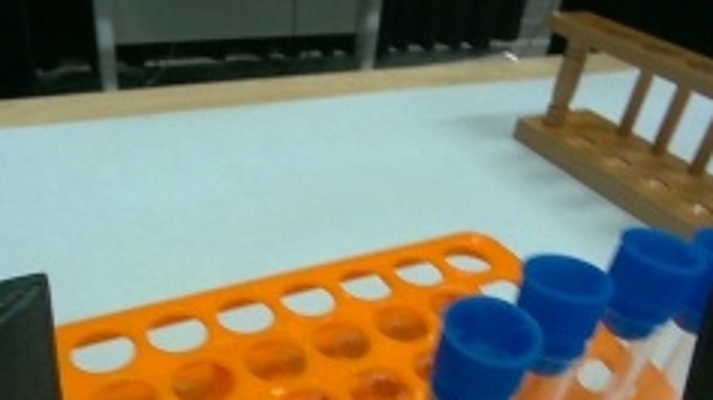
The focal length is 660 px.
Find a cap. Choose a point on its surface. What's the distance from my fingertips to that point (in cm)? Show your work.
Where the fingertips would meet: at (365, 321), depth ~ 11.4 cm
Cap: at (657, 263), depth ~ 12.3 cm
Ahead = object depth - fingertip depth = 12.3 - 11.4 = 0.9 cm
Right of the fingertips ~ 5.6 cm
Down from the fingertips ~ -1.0 cm
Distance = sqrt(ahead**2 + right**2 + down**2) = sqrt(0.9**2 + 5.6**2 + (-1.0)**2) = 5.8 cm
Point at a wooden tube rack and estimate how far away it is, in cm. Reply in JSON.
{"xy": [663, 184], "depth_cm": 39.2}
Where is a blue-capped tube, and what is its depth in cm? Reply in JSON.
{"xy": [488, 344], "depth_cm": 11.0}
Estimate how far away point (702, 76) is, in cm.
33.5
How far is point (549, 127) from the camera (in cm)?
44.4
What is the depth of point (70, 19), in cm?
203.0
